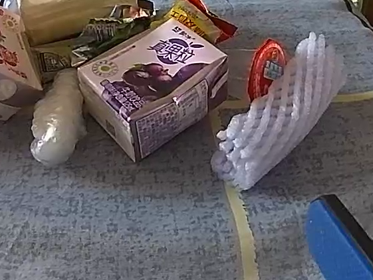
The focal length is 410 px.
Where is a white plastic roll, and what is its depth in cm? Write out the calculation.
Pixel: (56, 117)
Opposite edges: (32, 117), (84, 117)
Size in the image = 84 - 32 = 52 px
Real size: about 2.8 cm
Depth = focal length * real size / size in the image = 410 * 2.8 / 52 = 22.1 cm
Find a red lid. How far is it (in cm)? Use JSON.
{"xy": [267, 67], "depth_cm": 23.5}
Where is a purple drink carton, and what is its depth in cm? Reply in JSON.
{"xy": [152, 93], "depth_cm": 21.3}
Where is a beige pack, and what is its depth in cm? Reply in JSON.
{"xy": [73, 0], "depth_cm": 27.5}
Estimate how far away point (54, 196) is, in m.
0.202
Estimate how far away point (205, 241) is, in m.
0.175
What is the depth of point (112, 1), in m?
0.286
